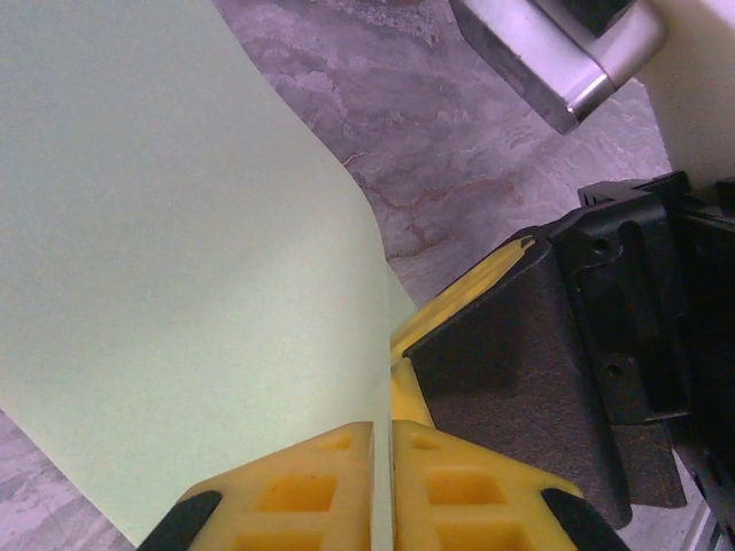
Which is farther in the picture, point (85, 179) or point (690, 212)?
point (85, 179)

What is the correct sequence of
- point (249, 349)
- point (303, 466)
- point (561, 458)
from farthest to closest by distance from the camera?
point (249, 349) > point (561, 458) > point (303, 466)

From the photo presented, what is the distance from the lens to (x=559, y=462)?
0.092 metres

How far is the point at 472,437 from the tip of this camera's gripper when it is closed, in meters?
0.021

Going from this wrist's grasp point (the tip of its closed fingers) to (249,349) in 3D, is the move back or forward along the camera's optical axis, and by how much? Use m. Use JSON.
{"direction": "forward", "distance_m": 0.027}

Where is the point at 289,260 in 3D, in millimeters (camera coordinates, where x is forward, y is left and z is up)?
(129, 24, 5)

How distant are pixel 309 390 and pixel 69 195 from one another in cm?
7.6

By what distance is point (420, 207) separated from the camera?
0.157 metres

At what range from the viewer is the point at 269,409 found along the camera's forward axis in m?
0.119

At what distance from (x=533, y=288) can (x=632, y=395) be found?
0.099 feet

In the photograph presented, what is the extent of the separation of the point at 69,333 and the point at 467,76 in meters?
0.160

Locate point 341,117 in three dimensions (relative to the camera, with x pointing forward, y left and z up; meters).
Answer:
(0.145, 0.010, 0.051)

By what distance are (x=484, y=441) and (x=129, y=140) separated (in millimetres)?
111

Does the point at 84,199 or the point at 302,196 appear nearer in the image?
the point at 84,199

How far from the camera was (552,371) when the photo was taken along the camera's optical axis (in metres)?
0.088

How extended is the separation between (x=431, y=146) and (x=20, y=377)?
13.6cm

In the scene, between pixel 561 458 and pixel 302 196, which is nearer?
pixel 561 458

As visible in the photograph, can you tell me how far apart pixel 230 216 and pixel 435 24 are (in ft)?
0.372

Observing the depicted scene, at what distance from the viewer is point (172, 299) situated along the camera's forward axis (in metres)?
0.112

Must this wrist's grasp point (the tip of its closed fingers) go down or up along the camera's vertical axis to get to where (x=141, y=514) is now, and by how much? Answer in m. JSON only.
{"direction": "down", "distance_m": 0.020}

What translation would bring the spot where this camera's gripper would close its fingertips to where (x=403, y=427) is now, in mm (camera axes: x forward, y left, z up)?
(-9, -4, 7)

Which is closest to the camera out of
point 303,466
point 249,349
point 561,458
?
point 303,466

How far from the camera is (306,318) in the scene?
5.08 inches

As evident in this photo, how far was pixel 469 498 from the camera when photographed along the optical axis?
0.071 meters

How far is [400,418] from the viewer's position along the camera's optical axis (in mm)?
100

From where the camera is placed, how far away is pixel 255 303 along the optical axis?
12.2cm

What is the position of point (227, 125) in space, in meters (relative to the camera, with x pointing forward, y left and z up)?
(0.125, 0.040, 0.042)
